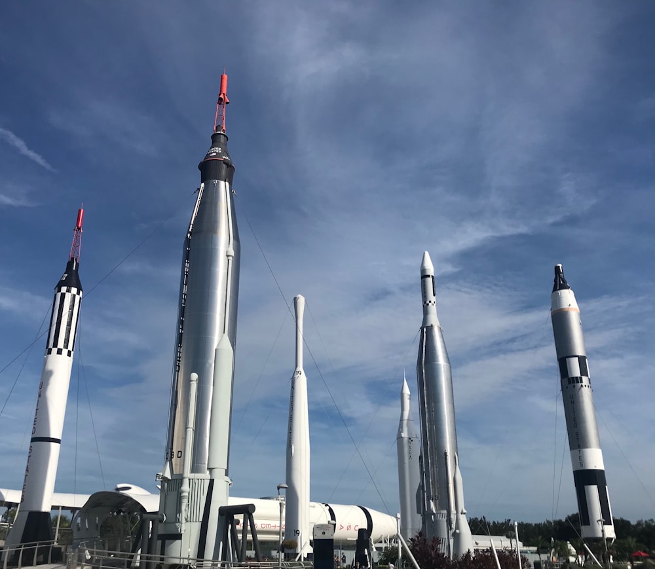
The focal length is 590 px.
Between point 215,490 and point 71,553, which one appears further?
point 215,490

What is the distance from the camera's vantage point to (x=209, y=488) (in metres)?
24.7

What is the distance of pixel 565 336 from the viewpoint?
142 feet

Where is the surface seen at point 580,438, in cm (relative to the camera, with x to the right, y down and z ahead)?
(1739, 1058, 4088)

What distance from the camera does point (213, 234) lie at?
1142 inches

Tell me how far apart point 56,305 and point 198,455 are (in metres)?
16.2

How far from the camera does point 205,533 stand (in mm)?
23797

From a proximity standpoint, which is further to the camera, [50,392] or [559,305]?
[559,305]

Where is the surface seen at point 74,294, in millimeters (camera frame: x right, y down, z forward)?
(-15372, 598, 36219)

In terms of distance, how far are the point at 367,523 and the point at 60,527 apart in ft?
93.1

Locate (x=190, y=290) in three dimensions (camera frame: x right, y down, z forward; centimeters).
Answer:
(-647, 28, 2820)

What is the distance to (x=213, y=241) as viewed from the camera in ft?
94.6

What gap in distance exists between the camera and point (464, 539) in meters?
34.6

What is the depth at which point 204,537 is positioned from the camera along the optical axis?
23766 mm

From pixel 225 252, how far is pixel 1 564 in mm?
19174

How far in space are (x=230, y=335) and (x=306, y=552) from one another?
12.4 metres

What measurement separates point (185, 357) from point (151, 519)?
6904 mm

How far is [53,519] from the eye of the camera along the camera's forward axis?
52344mm

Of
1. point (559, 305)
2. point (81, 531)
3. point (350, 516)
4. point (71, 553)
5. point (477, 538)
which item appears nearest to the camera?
point (71, 553)

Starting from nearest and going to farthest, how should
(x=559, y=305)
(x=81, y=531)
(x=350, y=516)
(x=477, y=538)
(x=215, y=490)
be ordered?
(x=215, y=490)
(x=81, y=531)
(x=559, y=305)
(x=350, y=516)
(x=477, y=538)

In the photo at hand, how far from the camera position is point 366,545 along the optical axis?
2783 centimetres

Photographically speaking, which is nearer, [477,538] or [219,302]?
[219,302]

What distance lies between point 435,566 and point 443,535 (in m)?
5.26
